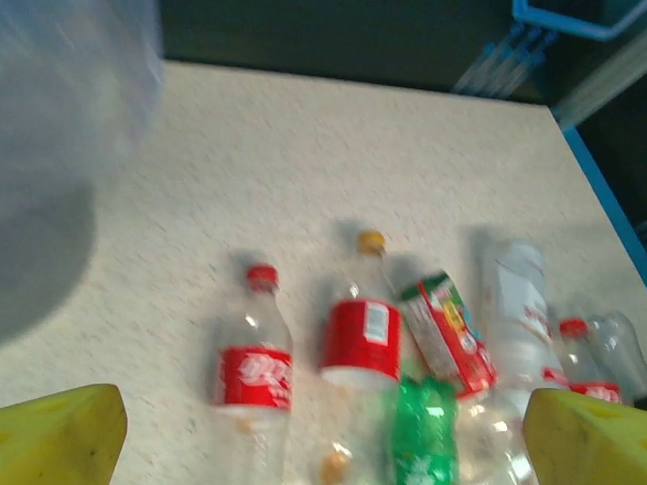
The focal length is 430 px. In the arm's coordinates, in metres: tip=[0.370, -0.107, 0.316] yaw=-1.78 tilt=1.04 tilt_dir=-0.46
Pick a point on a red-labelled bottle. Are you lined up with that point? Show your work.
Red-labelled bottle: at (254, 375)
Where the gripper would land, going straight down: (177, 468)
Error right in the picture ≈ 0.041 m
Error up in the picture ≈ 0.063 m
Picture right, in the arm's axes = (cos(yaw), sin(yaw)) = (cos(-1.78), sin(-1.78)) = (-0.208, -0.978)
Picture up, in the arm's axes = (-sin(yaw), cos(yaw)) = (0.978, -0.208)
Move = error right × picture right + error up × picture up = 0.041 × (-0.208, -0.978) + 0.063 × (0.978, -0.208) = (0.053, -0.053) m
New position = tip + move = (0.370, -0.107) + (0.053, -0.053) = (0.423, -0.160) m
Length of the move = √(0.053² + (-0.053)²) = 0.075 m
Lined up (within 0.02 m)? 0.075 ≥ 0.02, so no
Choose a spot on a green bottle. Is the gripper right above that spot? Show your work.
Green bottle: at (422, 446)
Where the gripper would land, going straight down: (177, 468)
Error right in the picture ≈ 0.193 m
Error up in the picture ≈ 0.020 m
Picture right, in the arm's axes = (cos(yaw), sin(yaw)) = (cos(-1.78), sin(-1.78)) = (-0.208, -0.978)
Picture up, in the arm's axes = (-sin(yaw), cos(yaw)) = (0.978, -0.208)
Move = error right × picture right + error up × picture up = 0.193 × (-0.208, -0.978) + 0.020 × (0.978, -0.208) = (-0.021, -0.193) m
New position = tip + move = (0.370, -0.107) + (-0.021, -0.193) = (0.349, -0.300) m
Length of the move = √((-0.021)² + (-0.193)²) = 0.194 m
Lined up (within 0.02 m)? 0.194 ≥ 0.02, so no
